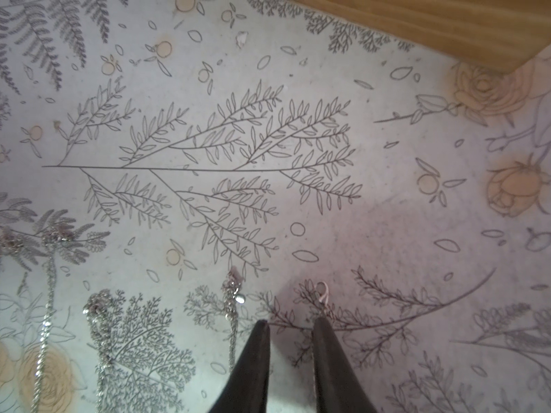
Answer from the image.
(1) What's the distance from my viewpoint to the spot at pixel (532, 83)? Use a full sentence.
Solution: The spot at pixel (532, 83) lies at roughly 8.7 centimetres from the camera.
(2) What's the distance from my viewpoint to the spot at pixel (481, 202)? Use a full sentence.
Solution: The spot at pixel (481, 202) lies at roughly 9.1 centimetres from the camera.
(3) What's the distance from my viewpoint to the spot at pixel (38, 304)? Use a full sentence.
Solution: The spot at pixel (38, 304) lies at roughly 12.3 centimetres from the camera.
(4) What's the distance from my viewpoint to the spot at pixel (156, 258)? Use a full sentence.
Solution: The spot at pixel (156, 258) lies at roughly 11.3 centimetres from the camera.
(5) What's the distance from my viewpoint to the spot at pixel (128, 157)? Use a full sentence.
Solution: The spot at pixel (128, 157) lies at roughly 11.5 centimetres from the camera.
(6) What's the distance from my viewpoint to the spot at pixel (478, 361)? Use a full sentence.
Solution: The spot at pixel (478, 361) lies at roughly 9.2 centimetres from the camera.
